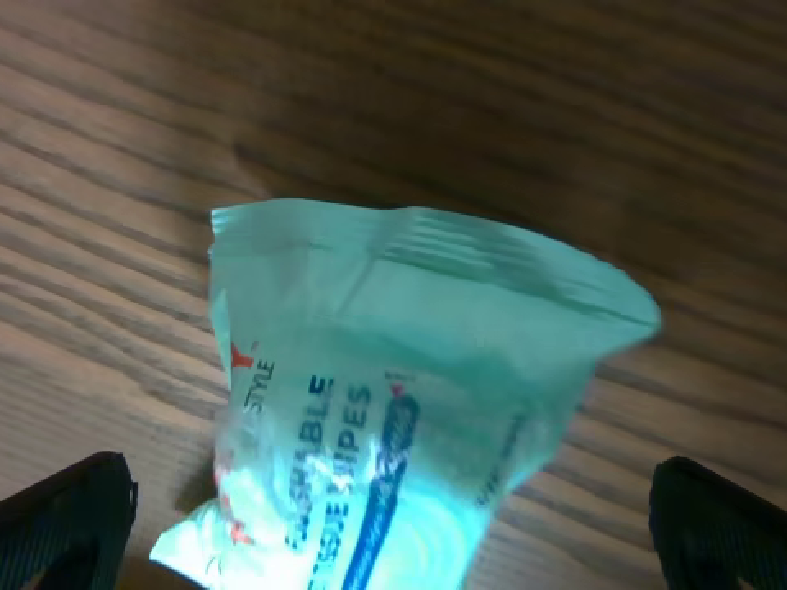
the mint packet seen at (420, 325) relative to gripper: right 6 mm, up 29 mm, forward 6 mm
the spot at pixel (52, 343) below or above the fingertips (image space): above
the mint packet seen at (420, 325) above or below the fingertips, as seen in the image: above
